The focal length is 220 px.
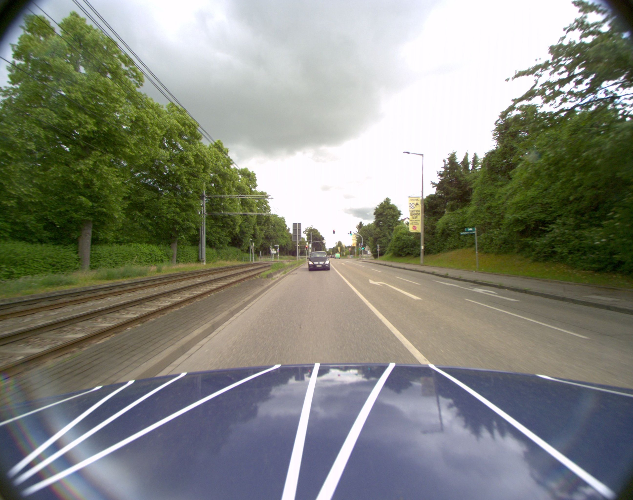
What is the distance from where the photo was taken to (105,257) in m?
14.1

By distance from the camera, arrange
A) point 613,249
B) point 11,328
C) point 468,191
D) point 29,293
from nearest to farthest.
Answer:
point 11,328, point 613,249, point 29,293, point 468,191

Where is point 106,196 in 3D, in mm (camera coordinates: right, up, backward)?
(-11937, 3153, -12573)

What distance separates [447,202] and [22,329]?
29.2 metres

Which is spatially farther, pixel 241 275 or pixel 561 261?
pixel 241 275

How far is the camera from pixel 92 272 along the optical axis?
1337 centimetres

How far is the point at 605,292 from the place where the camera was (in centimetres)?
773

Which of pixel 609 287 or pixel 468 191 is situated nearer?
pixel 609 287

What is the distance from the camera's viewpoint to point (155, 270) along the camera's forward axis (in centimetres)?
1557

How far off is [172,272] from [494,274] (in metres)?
21.5

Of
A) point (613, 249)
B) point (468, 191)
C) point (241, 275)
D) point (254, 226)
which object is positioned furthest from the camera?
point (254, 226)

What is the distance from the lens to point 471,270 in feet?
48.7

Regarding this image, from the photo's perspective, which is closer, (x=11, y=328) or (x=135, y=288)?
(x=11, y=328)

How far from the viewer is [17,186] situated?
9919mm

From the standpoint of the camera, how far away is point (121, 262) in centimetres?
1520

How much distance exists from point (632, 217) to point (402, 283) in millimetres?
7920

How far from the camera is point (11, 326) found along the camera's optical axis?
5.32 m

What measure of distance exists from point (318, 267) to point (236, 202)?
18.1 m

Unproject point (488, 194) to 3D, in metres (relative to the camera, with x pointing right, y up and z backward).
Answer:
(13.52, 4.60, -17.60)

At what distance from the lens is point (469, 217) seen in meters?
20.1

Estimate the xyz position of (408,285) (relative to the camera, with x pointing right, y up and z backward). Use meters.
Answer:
(4.21, -1.54, -10.34)

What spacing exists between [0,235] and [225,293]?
34.5 ft

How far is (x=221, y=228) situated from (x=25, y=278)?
1928 cm
